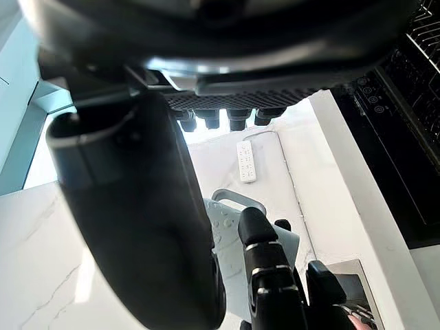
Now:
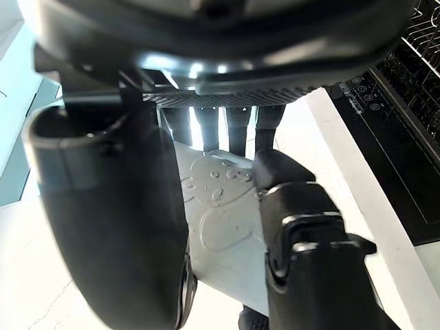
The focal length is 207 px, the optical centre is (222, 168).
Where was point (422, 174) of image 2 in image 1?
[422, 177]
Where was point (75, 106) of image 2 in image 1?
on the gripper
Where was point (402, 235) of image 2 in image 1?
[397, 237]
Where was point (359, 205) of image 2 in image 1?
[357, 206]
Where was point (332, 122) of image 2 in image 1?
[334, 122]
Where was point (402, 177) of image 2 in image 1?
[401, 180]
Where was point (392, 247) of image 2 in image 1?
[387, 248]
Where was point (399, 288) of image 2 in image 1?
[391, 288]
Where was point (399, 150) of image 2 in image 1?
[400, 152]
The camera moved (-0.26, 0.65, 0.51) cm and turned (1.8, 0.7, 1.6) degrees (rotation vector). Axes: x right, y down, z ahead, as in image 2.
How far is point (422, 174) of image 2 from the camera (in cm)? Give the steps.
Match in image 1: (422, 177)
Lens distortion: small
Corrected for the turn = (422, 177) rotated by (-1.8, -0.7, -1.6) degrees = (418, 178)
Parallax in x = 418 - 422 = -4 px, too small to triangulate
Estimated depth: about 30.7 cm
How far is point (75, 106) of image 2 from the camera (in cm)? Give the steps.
Match in image 1: it moves with the camera, so can't triangulate
Estimated depth: about 5.2 cm
